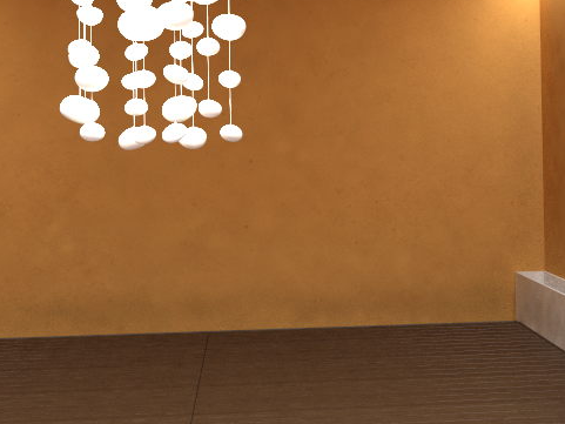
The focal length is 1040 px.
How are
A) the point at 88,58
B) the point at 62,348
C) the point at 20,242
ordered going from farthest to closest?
the point at 20,242
the point at 62,348
the point at 88,58

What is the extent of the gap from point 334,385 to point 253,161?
252cm

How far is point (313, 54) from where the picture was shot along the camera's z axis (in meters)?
8.36

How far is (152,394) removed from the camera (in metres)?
6.36

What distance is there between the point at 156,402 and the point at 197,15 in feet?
11.2

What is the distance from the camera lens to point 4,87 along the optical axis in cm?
830

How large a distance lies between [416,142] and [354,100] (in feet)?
2.02

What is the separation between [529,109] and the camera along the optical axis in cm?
845

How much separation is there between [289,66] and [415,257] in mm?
1863

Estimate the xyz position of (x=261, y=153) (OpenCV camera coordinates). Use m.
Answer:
(-0.17, -0.47, 8.40)

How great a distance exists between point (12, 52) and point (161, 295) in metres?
2.25

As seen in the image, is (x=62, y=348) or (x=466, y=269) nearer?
(x=62, y=348)

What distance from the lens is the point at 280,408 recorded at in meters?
5.94

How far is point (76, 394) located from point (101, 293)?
206 cm

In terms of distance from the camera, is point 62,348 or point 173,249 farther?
point 173,249

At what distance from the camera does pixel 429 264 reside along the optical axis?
27.9 ft

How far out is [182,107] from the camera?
3.64m

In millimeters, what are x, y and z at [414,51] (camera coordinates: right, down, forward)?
(1073, -1312, 8392)

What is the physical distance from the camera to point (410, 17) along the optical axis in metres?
8.37

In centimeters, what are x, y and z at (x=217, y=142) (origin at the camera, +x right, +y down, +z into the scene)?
(-52, -56, 839)

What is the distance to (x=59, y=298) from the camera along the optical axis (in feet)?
27.6

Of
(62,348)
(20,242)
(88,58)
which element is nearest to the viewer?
(88,58)

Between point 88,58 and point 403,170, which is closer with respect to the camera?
point 88,58
